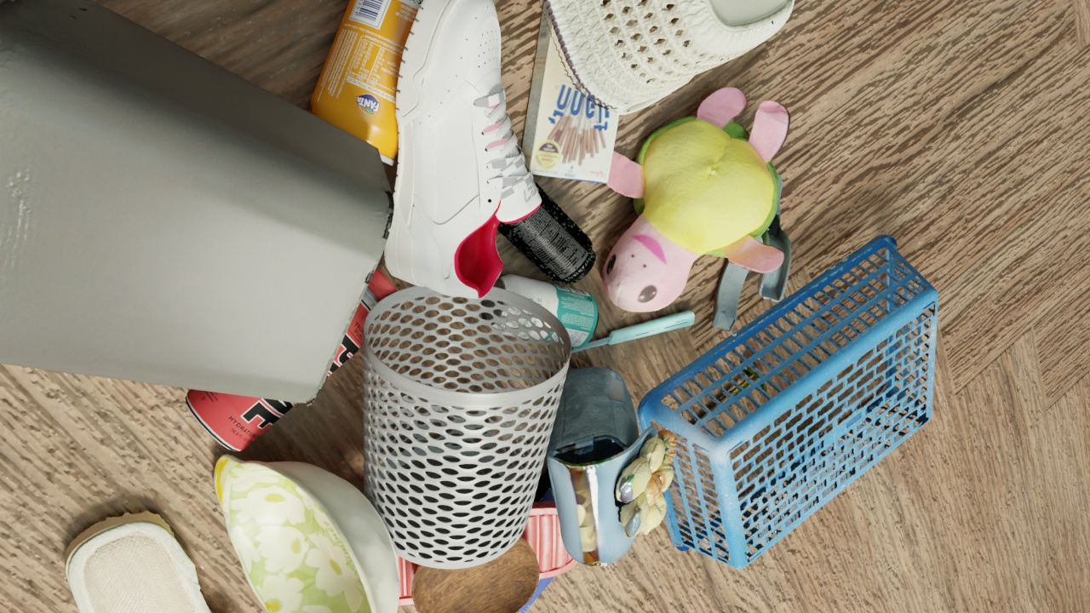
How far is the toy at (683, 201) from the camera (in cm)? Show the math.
Opposite edges: (781, 105), (617, 306)
Physical span parallel to the image plane: about 24.4 cm
Span in the image = sqrt((781 - 617)^2 + (306 - 105)^2) = 259 px
Focal length: about 780 px
Depth = focal length * physical span / span in the image = 780 * 24.4 / 259 = 73.5 cm
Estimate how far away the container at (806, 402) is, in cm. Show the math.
Opposite edges: (665, 494), (938, 299)
Physical span parallel to the image plane: about 36.7 cm
Span in the image = sqrt((938 - 665)^2 + (494 - 299)^2) = 335 px
Depth = focal length * physical span / span in the image = 780 * 36.7 / 335 = 85.5 cm
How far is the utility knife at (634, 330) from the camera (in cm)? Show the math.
Opposite edges: (573, 348), (695, 319)
Physical span parallel to the image plane: about 12.7 cm
Span in the image = sqrt((695 - 573)^2 + (348 - 319)^2) = 125 px
Depth = focal length * physical span / span in the image = 780 * 12.7 / 125 = 79.2 cm
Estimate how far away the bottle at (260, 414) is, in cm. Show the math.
Opposite edges: (195, 417), (396, 285)
Physical span parallel to the image plane: about 19.1 cm
Span in the image = sqrt((396 - 195)^2 + (417 - 285)^2) = 240 px
Depth = focal length * physical span / span in the image = 780 * 19.1 / 240 = 62.1 cm
